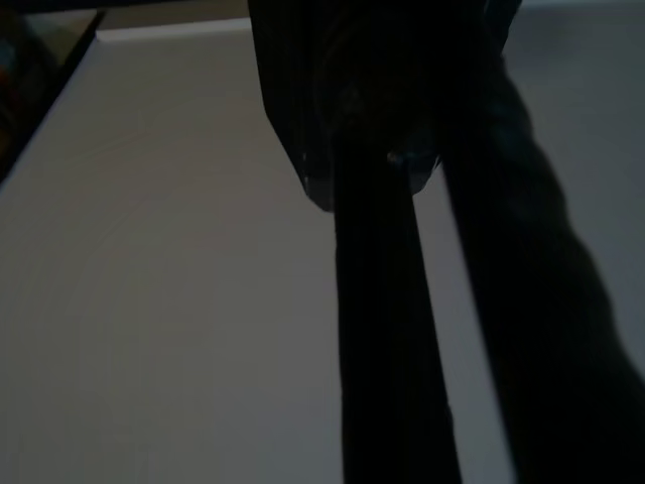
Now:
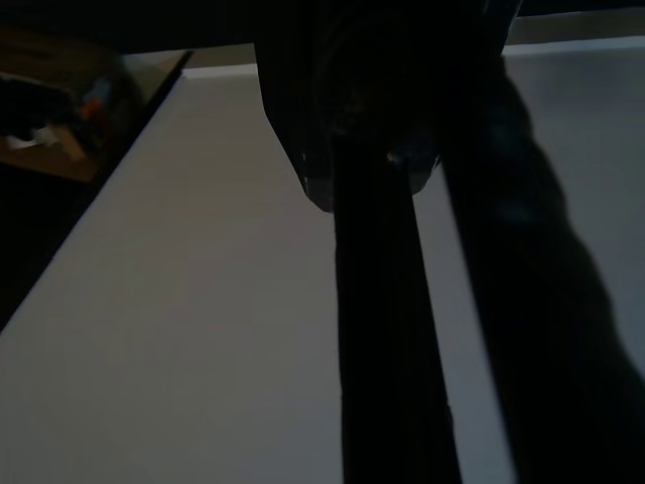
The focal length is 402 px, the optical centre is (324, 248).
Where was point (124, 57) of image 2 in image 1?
[27, 18]
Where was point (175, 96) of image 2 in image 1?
[89, 63]
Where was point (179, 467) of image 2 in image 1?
[111, 438]
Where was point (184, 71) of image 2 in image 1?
[98, 32]
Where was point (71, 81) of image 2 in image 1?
out of view
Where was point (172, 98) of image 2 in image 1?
[86, 65]
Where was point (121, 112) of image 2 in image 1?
[33, 79]
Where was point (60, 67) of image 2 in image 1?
out of view
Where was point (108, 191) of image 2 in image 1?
[22, 170]
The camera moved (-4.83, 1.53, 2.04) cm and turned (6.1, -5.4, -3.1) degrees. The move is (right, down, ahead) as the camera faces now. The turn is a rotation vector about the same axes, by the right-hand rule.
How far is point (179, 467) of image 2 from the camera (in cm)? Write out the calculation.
Same point in image 1: (111, 438)
Lens distortion: small
With the camera's turn undone = (111, 438) rotated by (-6.1, 5.4, 3.1) degrees = (136, 472)
Parallax in x = 136 − 179 = -43 px
Pixels from centre = 136 − 324 = -188 px
Depth = (focal length × move right − pixels from centre × move ahead) ÷ parallax = (402 × (-4.83) − (-188) × 2.04) ÷ (-43) = (-1941.66 − (-383.52)) ÷ (-43) = -1558.14 ÷ (-43) = 36.2 cm
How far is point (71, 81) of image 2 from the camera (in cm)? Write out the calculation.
Same point in image 1: out of view, so can't triangulate
Depth by eye ≈ 76.3 cm
